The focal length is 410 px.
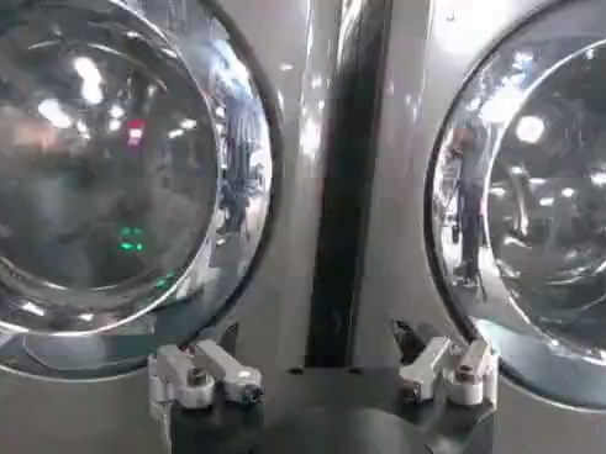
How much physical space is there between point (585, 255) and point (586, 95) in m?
0.247

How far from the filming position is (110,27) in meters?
0.537

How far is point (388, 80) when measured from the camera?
56.3 cm

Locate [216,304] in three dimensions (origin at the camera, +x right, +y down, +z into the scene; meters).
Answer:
(-0.123, 0.110, 0.580)

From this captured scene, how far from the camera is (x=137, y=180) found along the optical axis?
604 millimetres

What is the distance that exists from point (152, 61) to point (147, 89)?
4.2 cm

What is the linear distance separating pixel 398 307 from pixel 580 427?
0.347m

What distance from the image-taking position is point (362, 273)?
0.600 metres

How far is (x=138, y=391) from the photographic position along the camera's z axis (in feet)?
1.942

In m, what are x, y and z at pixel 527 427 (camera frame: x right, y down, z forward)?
(0.342, 0.305, 0.613)

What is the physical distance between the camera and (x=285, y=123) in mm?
561

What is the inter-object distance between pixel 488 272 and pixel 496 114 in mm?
217

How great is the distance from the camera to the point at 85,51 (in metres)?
0.556

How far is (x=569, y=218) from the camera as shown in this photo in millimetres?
639

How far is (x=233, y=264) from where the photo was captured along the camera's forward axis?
575mm

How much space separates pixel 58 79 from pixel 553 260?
0.785m

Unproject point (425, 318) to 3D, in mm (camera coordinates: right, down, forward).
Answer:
(177, 134, 592)

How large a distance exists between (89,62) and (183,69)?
0.465 feet
